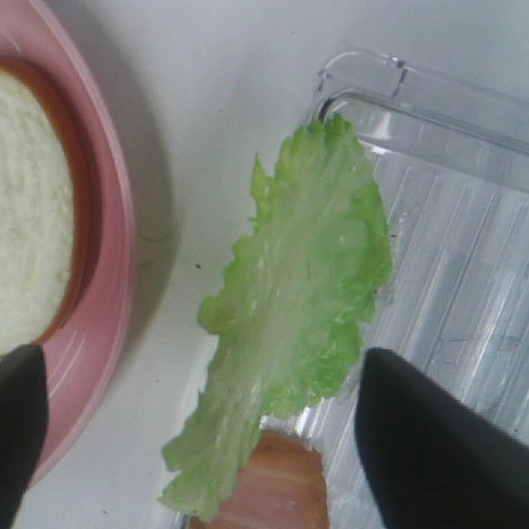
The side-to-side move that centers the gripper on the pink plate seen at [20, 28] is 5.4 centimetres left.
In this camera frame, the fingers aim at the pink plate seen at [20, 28] once they move up.
